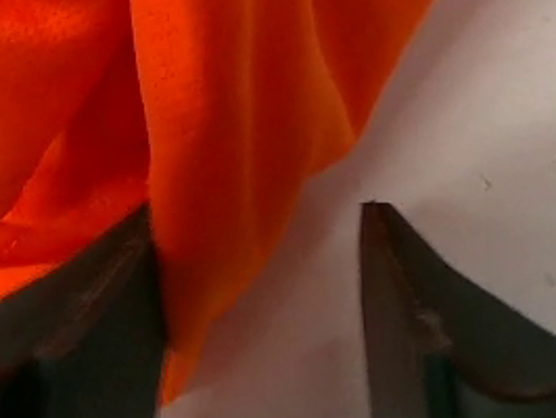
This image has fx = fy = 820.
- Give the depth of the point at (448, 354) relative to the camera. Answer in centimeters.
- Close to 7.9 cm.
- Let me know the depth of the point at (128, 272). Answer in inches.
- I'd estimate 4.3 in.
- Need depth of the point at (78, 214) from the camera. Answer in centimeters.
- It's about 17.9 cm away.
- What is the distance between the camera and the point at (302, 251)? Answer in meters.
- That's 0.193 m.
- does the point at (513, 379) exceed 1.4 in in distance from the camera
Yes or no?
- Yes
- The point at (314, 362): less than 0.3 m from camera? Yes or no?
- Yes
